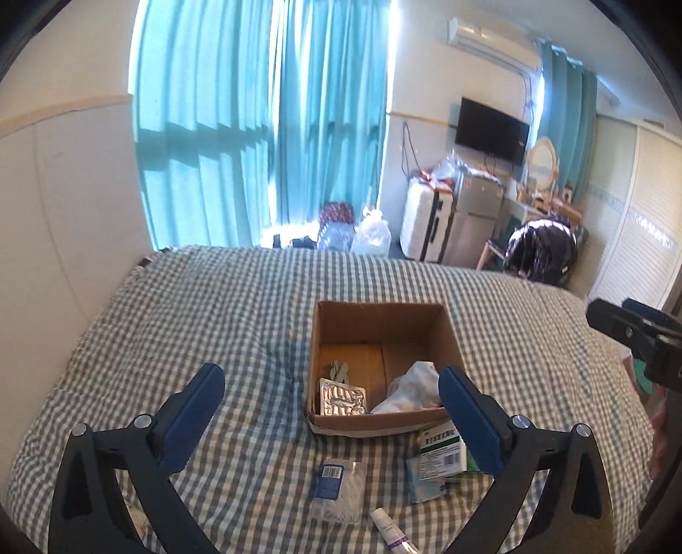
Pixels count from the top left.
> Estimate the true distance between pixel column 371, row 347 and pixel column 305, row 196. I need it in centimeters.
202.8 cm
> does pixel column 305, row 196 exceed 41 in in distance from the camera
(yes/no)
yes
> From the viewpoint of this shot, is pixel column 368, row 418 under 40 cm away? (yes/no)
yes
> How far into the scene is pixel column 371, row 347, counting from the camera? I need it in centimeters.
47.9 cm
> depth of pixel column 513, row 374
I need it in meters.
0.426 m
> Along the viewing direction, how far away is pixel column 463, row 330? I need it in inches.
20.6 in
